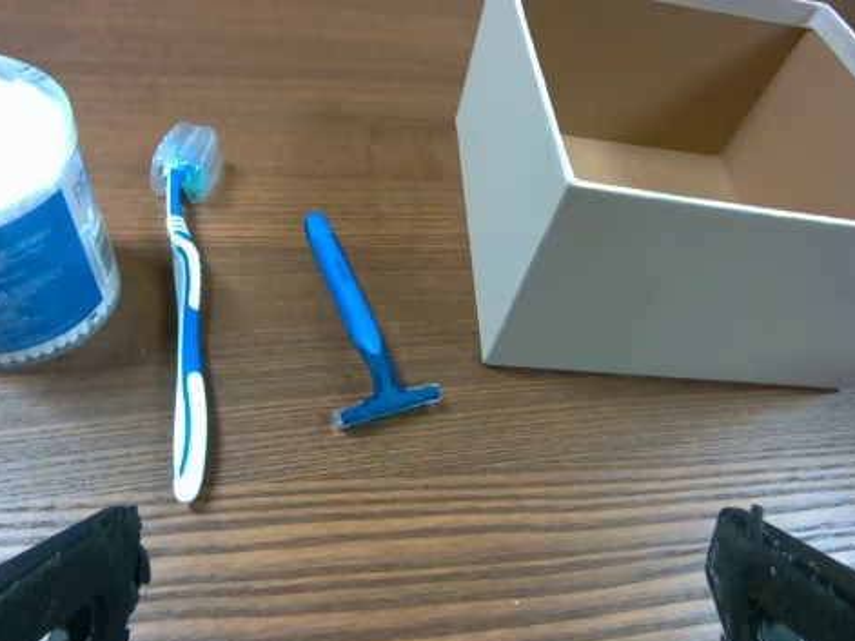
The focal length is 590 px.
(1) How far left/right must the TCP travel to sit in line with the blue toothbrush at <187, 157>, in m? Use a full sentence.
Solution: Lining my fingers up with the blue toothbrush at <187, 157> takes a sideways move of 0.115 m left.
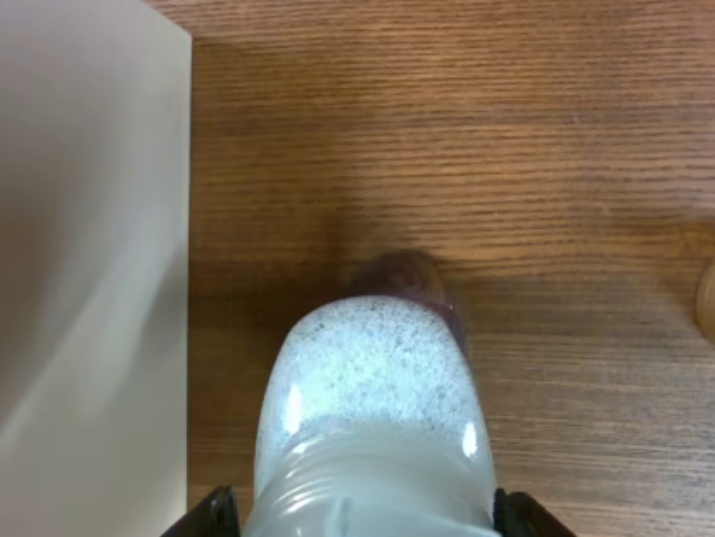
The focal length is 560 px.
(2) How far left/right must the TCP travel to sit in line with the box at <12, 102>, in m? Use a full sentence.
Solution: Lining my fingers up with the box at <12, 102> takes a sideways move of 0.071 m left.
